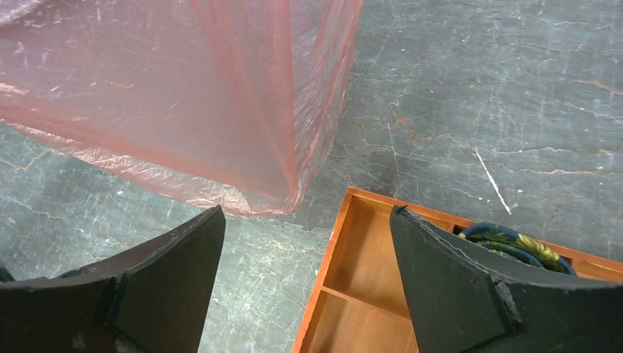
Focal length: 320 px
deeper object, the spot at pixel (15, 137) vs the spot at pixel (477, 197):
spot at pixel (15, 137)
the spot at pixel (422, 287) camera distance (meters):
0.108
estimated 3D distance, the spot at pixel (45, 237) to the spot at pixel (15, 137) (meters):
0.182
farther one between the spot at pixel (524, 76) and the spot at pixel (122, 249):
spot at pixel (122, 249)
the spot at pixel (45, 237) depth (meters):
0.401
